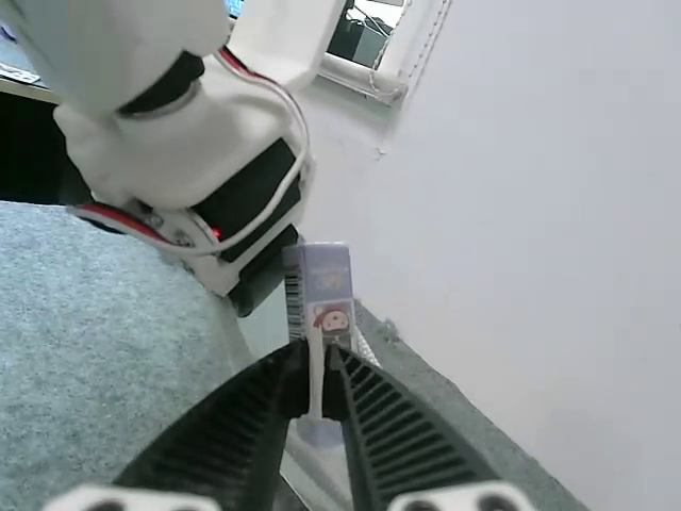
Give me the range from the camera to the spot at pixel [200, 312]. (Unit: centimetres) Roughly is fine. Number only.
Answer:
41
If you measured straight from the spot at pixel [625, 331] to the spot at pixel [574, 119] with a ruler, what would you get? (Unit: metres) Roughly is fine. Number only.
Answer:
0.19
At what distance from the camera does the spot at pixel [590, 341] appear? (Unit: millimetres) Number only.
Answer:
414
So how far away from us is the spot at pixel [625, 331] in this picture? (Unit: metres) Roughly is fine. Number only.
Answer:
0.40
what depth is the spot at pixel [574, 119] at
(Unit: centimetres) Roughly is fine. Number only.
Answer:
43
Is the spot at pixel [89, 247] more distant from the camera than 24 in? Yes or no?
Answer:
no
